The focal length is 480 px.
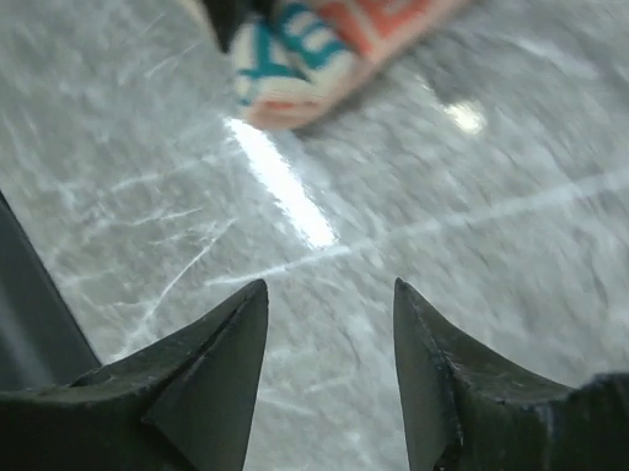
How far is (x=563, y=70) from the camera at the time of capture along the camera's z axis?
0.24 m

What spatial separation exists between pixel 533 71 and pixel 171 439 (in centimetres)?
25.5

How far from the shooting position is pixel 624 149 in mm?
236

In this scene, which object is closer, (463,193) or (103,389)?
(103,389)

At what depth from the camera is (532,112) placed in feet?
0.82

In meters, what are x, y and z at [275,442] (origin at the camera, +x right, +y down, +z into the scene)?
(-0.024, 0.130, 0.305)

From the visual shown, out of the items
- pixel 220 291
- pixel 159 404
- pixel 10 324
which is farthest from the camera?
pixel 10 324

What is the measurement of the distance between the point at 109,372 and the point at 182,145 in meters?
0.26

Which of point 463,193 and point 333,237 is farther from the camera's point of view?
point 333,237

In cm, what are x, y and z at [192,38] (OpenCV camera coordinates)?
(-8.0, -12.9, 32.1)

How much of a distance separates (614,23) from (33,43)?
1.266 feet

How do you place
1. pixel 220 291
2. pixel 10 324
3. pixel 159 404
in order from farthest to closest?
pixel 10 324 > pixel 220 291 > pixel 159 404

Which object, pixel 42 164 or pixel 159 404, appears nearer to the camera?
pixel 159 404

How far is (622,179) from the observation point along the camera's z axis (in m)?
0.24

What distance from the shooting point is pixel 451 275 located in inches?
10.49

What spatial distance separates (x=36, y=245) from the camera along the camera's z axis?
369 millimetres

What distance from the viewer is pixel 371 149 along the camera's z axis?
0.28 metres

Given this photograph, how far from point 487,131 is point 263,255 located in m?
0.15

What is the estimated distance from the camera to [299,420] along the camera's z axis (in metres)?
0.30

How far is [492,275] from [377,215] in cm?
7.2

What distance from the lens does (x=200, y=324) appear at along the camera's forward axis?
11.0 cm

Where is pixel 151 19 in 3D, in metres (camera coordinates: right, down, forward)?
(-0.110, -0.147, 0.331)

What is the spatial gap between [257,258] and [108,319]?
124 mm
